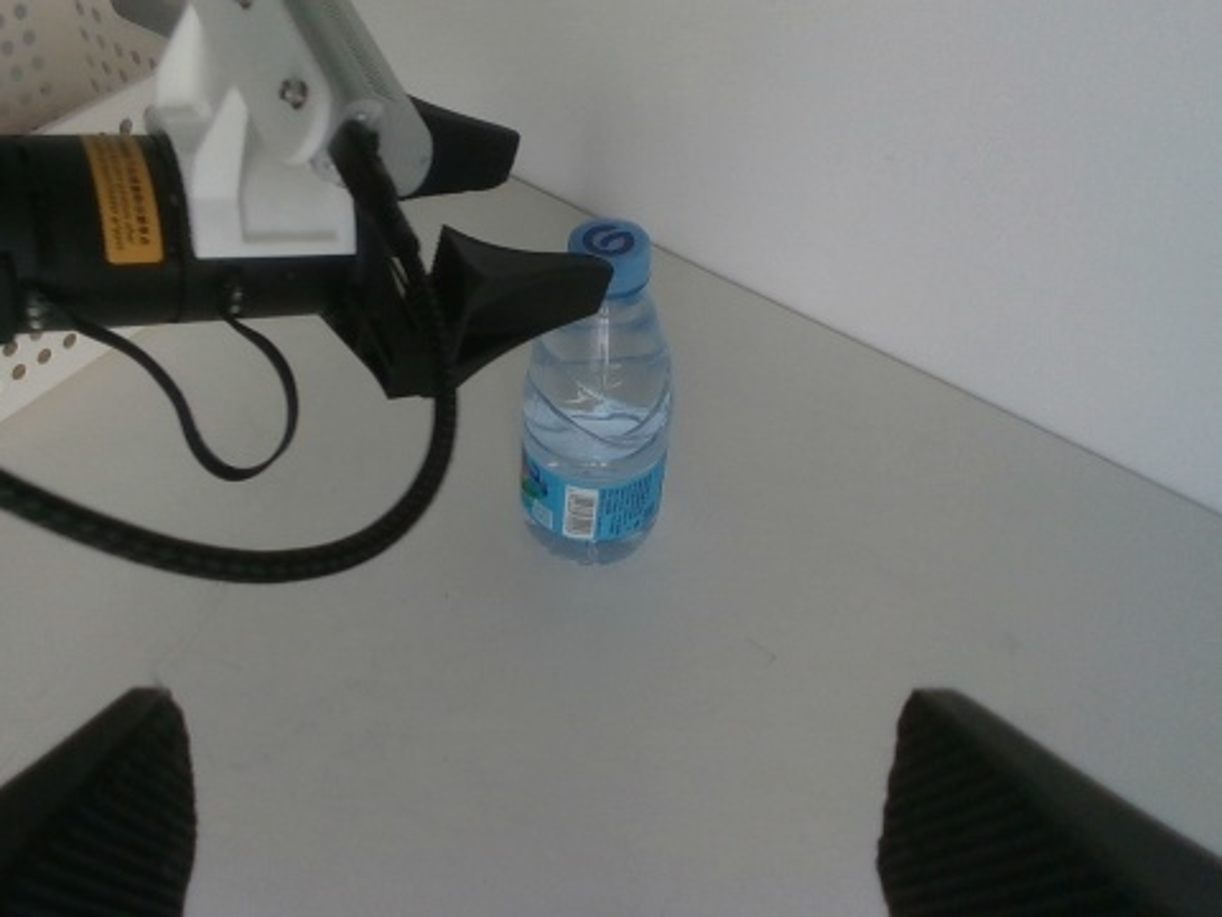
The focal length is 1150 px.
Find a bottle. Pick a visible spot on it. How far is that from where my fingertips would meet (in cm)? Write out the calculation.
Where the fingertips would meet: at (538, 775), depth ~ 11.9 cm
Bottle: at (599, 360), depth ~ 44.5 cm
Ahead = object depth - fingertip depth = 44.5 - 11.9 = 32.6 cm
Right of the fingertips ~ 4.4 cm
Down from the fingertips ~ -7.2 cm
Distance = sqrt(ahead**2 + right**2 + down**2) = sqrt(32.6**2 + 4.4**2 + (-7.2)**2) = 33.7 cm
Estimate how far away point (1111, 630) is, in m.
0.505
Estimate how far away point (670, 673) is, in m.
0.492
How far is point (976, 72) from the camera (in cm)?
51.7
